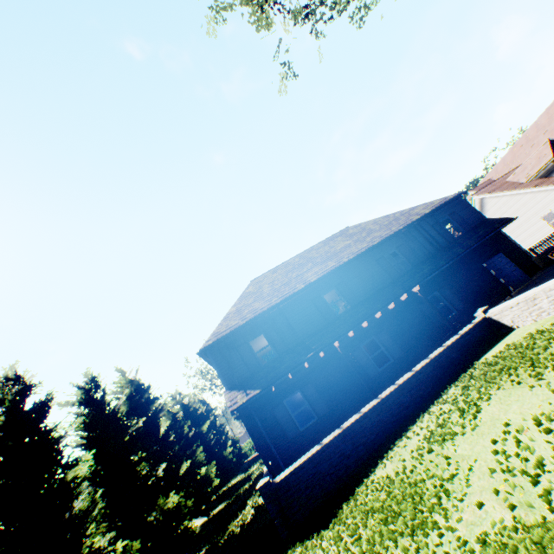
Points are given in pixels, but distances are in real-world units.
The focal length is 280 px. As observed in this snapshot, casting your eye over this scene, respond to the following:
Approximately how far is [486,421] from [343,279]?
1136 centimetres

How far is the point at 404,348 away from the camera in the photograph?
15.0m

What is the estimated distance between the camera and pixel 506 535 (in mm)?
3400

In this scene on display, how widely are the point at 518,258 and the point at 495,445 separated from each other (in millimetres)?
17672

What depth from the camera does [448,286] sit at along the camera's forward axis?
54.9 feet

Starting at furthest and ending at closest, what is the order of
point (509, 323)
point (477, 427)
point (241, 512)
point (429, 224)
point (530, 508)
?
point (429, 224), point (241, 512), point (509, 323), point (477, 427), point (530, 508)

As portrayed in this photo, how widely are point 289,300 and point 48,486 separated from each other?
12.2 metres

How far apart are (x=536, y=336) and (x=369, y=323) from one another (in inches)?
254

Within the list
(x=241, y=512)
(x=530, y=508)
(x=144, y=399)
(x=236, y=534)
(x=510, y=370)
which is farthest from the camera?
(x=144, y=399)

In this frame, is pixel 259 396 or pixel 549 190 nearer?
pixel 259 396

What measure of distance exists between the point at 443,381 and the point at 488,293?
943cm

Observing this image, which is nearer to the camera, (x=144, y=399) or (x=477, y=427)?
(x=477, y=427)

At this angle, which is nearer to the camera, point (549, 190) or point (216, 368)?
point (216, 368)

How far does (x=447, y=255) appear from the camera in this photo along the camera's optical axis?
54.6 ft

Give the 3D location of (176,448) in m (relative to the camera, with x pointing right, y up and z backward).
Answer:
(-7.31, -12.45, -20.08)

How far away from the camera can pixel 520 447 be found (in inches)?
175

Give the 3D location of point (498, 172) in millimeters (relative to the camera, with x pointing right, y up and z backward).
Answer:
(29093, 13721, -36438)

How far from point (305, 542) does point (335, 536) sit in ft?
4.24

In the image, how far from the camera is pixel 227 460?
1079 inches

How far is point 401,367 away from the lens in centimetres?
1457

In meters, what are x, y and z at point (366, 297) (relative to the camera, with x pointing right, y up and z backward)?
(5.28, -1.20, -16.31)

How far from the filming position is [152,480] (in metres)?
13.5

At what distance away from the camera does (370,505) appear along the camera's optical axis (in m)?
6.21
